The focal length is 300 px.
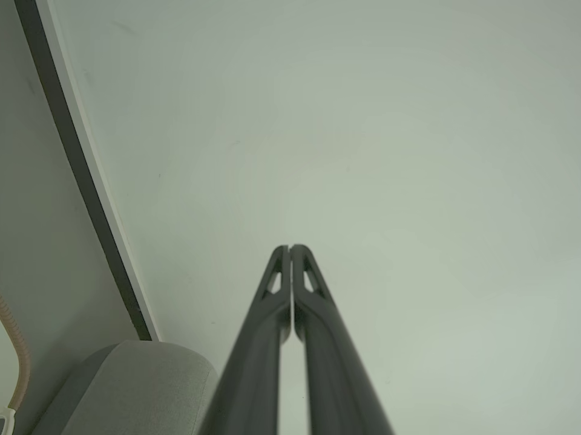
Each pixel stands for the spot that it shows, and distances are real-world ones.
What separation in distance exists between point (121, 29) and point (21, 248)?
17.46 inches

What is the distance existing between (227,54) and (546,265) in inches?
35.82

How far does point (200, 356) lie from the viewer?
669 millimetres

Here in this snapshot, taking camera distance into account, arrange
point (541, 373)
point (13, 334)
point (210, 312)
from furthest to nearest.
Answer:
point (541, 373), point (210, 312), point (13, 334)

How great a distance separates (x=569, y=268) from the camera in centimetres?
75.6

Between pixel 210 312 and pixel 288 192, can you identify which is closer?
pixel 288 192

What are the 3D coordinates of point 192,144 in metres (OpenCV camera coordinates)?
(-0.207, -0.155, 0.624)

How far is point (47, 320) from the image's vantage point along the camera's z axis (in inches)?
22.86

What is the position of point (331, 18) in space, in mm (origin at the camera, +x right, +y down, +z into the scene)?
(70, -343, 517)

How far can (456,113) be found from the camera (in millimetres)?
588

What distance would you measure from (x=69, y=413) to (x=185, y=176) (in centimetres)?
51.3

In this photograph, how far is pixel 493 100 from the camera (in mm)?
574

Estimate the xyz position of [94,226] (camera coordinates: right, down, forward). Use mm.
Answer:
(-488, 22, 720)

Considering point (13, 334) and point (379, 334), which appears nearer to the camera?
point (13, 334)

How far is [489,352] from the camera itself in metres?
0.929

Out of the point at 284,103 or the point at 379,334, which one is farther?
the point at 379,334

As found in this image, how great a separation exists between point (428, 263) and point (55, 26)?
940 millimetres

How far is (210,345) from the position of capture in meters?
0.944

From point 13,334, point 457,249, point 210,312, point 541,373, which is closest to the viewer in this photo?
point 13,334

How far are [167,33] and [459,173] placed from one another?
2.103 feet

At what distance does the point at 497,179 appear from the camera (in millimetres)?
648

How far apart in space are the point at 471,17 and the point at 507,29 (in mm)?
71

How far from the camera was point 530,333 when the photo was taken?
34.65 inches
